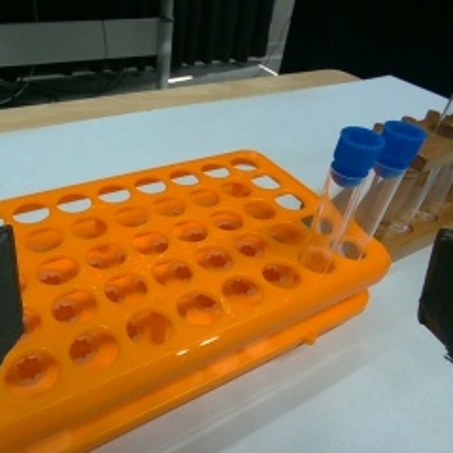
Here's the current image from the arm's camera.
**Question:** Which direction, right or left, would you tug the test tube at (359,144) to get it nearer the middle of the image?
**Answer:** left

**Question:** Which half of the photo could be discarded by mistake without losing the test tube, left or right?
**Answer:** left

